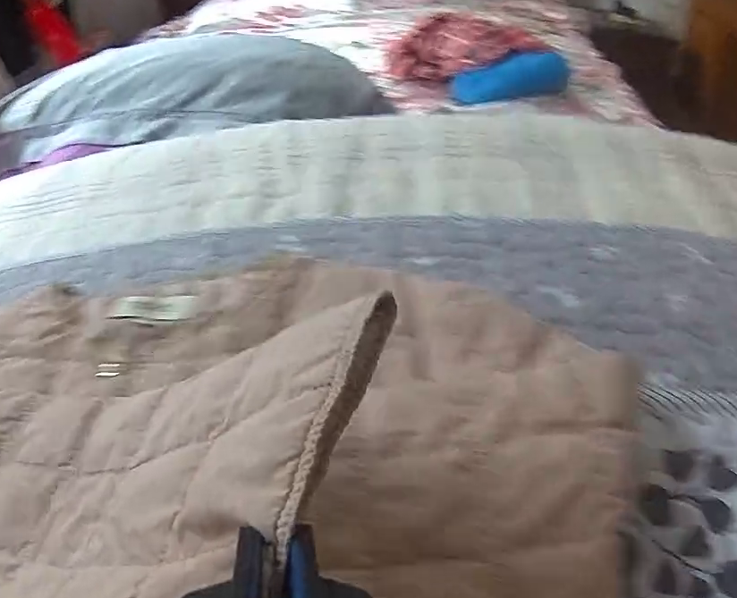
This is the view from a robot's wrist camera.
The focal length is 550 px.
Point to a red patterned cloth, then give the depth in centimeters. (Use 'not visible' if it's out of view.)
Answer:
(453, 40), 132 cm
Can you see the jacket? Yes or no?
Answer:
Yes
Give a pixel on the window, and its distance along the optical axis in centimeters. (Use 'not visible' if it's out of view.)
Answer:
not visible
